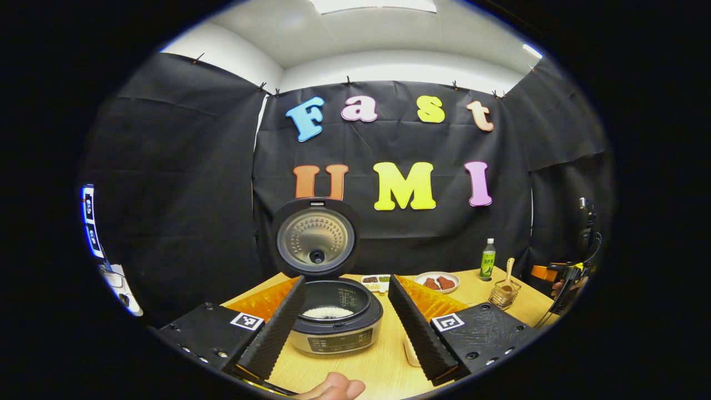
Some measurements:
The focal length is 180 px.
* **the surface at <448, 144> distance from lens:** 0.944 meters
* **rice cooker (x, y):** <337, 324>
